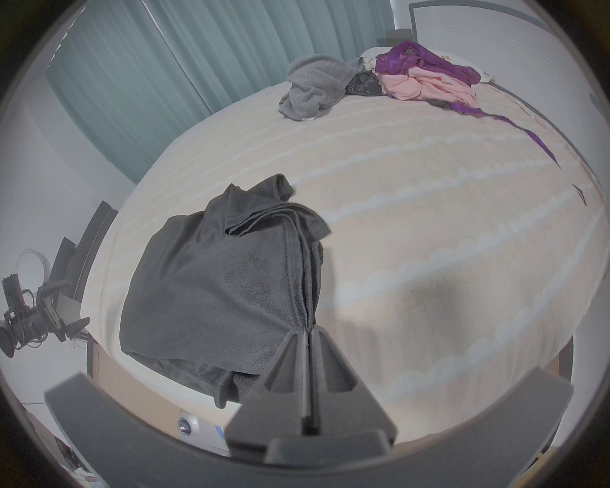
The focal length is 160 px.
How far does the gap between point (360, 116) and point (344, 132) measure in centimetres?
6.9

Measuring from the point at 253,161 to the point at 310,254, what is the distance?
0.732 ft

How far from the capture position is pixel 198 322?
11.8cm

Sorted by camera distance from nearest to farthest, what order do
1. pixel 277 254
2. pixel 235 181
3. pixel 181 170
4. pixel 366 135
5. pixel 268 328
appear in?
pixel 268 328 → pixel 277 254 → pixel 366 135 → pixel 235 181 → pixel 181 170

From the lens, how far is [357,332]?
0.344 feet

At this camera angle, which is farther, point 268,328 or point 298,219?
point 298,219

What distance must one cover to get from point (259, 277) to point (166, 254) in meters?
0.148

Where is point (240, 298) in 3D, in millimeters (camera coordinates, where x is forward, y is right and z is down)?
(117, -49, 41)

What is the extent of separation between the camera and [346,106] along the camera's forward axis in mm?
290

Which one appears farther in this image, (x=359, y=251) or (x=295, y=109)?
(x=295, y=109)

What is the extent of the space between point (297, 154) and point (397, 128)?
0.164 m

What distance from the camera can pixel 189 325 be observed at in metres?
0.119

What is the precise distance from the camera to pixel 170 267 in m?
0.163

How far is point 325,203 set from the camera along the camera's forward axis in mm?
169

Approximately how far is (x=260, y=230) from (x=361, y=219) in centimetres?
9.3

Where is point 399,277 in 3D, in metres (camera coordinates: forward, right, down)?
(0.113, 0.071, 0.025)

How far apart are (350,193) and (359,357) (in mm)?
149

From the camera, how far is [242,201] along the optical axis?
162 millimetres

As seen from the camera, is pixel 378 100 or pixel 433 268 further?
pixel 378 100

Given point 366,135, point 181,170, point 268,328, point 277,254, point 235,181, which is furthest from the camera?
point 181,170

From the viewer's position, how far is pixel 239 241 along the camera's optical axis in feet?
0.477

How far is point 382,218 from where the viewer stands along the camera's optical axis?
14.2 centimetres

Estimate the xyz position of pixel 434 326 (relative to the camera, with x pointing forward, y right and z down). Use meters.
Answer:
(0.089, 0.089, 0.057)
